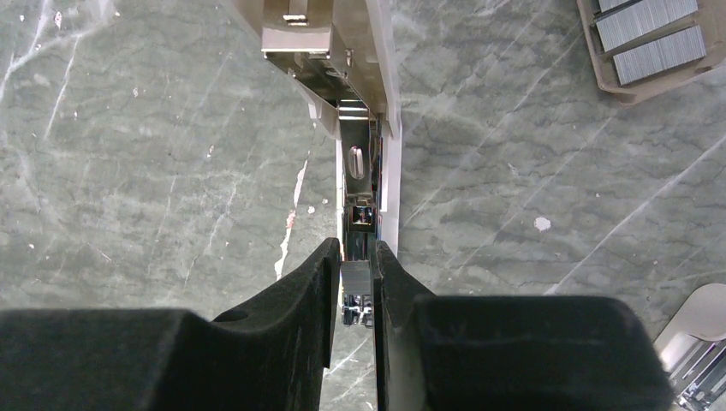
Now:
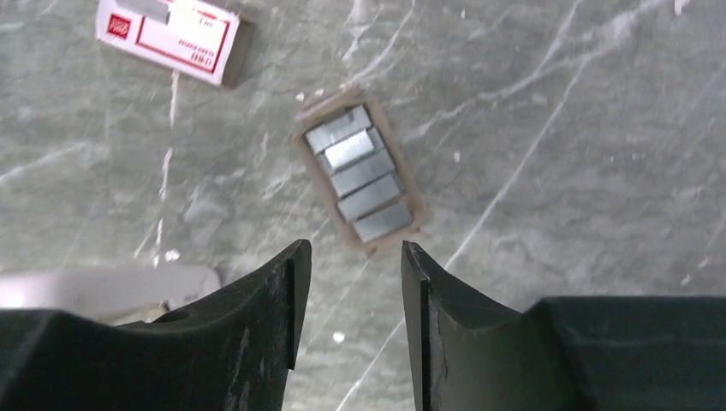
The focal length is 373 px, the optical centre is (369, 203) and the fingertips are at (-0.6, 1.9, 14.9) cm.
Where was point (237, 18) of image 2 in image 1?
out of view
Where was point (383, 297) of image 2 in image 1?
[619, 174]
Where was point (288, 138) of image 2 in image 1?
out of view
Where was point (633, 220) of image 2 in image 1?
out of view
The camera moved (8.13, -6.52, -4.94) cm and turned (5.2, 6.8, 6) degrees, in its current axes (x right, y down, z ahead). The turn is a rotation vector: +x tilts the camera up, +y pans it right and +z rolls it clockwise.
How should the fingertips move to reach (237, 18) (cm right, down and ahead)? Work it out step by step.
Match in image 1: out of view, so can't triangulate
Estimated depth ~ 18.2 cm
Right of the camera = (x - centre x) * depth / focal length = (237 - 369) * 18.2 / 373 = -6.4 cm
Down from the camera = (y - centre y) * depth / focal length = (18 - 203) * 18.2 / 373 = -9.0 cm
Offset = (right, down, depth) - fingertips = (-6.4, -9.0, 18.2) - (-0.6, 1.9, 14.9) = (-5.8, -10.9, 3.3) cm
Is that point where the fingertips would close? no
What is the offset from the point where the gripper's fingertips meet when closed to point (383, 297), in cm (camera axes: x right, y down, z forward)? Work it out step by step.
Match in image 1: (619, 174)
Lens distortion: small
With the camera's turn undone = (619, 174) rotated by (-5.2, -6.8, -6) degrees = (556, 187)
Disparity in x = 556 - 383 = 173 px
Pixels from centre = 556 - 369 = 187 px
Depth = (focal length * move right - pixels from centre * move ahead) / disparity = (373 * 8.13 - 187 * (-4.94)) / 173 = (3032.49 - (-923.78)) / 173 = 3956.27 / 173 = 22.9 cm
Right of the camera = (x - centre x) * depth / focal length = (383 - 369) * 22.9 / 373 = 0.9 cm
Down from the camera = (y - centre y) * depth / focal length = (297 - 203) * 22.9 / 373 = 5.8 cm
Offset = (right, down, depth) - fingertips = (0.9, 5.8, 22.9) - (-0.6, 1.9, 14.9) = (1.5, 3.9, 8.0) cm
Is that point where the fingertips would close? no
